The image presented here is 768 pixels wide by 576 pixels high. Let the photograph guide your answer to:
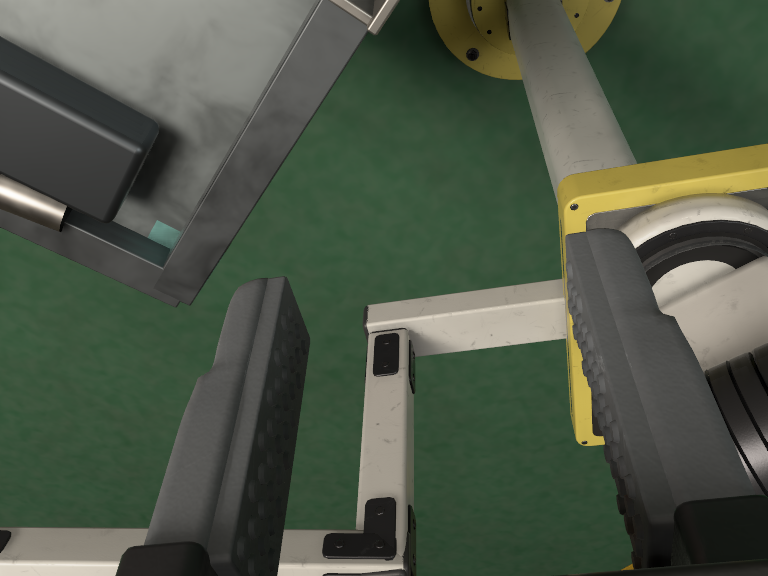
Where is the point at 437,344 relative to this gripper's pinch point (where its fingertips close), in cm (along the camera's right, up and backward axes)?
(3.5, -4.6, -45.1)

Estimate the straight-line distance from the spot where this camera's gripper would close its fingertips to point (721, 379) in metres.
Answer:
0.305

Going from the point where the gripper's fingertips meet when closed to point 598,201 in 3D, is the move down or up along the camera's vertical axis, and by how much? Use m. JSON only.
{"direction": "up", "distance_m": 0.056}

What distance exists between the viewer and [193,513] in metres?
0.091

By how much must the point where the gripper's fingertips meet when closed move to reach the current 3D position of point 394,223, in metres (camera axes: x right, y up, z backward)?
(0.017, 0.155, -1.585)

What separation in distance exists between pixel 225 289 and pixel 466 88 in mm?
814

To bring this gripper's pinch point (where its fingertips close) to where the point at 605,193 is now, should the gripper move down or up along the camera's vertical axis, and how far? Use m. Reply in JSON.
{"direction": "up", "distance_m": 0.061}

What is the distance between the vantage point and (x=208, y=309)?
191.4 cm

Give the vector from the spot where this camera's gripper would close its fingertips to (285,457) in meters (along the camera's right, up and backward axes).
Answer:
(-0.024, -0.026, 0.018)

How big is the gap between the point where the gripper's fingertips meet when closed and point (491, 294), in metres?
0.443

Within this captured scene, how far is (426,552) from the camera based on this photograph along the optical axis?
105.33 inches

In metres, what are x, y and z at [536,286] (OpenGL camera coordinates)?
(0.120, 0.001, -0.563)

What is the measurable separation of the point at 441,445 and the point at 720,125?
124.2cm

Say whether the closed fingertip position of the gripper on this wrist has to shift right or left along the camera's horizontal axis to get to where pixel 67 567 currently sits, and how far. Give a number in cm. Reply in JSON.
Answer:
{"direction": "left", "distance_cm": 19.5}

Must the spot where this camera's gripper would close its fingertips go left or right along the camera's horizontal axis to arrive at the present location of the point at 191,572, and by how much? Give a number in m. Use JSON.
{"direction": "left", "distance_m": 0.031}

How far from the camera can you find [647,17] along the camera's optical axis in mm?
1385

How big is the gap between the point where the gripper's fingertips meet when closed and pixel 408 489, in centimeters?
35.6

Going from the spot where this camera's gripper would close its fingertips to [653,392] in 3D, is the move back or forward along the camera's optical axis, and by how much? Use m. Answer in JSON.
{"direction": "back", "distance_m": 0.039}

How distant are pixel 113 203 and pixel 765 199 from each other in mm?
481

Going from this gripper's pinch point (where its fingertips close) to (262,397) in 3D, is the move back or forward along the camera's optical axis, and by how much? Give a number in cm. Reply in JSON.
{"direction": "back", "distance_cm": 2.4}
